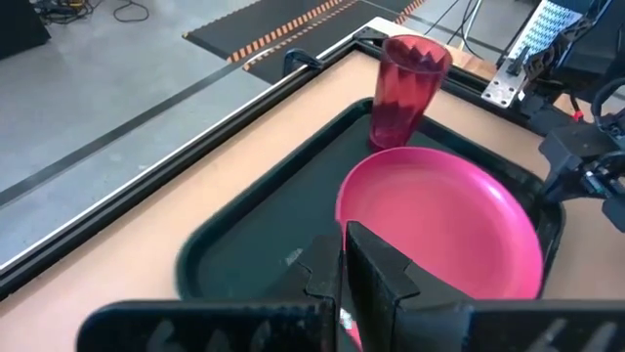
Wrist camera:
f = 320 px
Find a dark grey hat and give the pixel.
can't see any dark grey hat

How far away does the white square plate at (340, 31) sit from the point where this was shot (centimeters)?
can't see any white square plate

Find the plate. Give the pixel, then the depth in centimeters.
(439, 225), 38.8 centimetres

